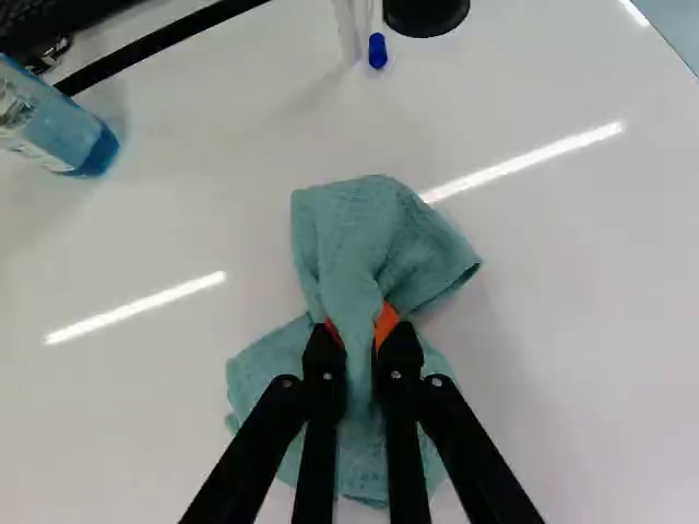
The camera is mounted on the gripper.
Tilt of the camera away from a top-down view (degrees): 16 deg
